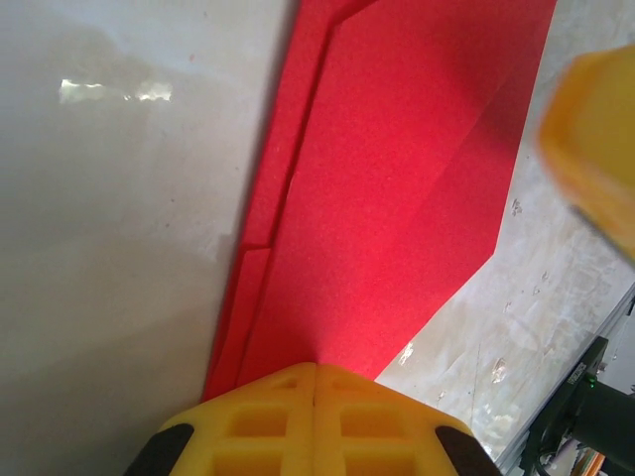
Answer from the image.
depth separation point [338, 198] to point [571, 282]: 175 mm
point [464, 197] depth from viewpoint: 119 mm
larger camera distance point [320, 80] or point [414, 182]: point [414, 182]
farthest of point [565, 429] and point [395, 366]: point [565, 429]
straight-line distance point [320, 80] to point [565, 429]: 407 mm
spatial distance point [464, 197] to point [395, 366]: 57 mm
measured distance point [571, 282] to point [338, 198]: 245 mm
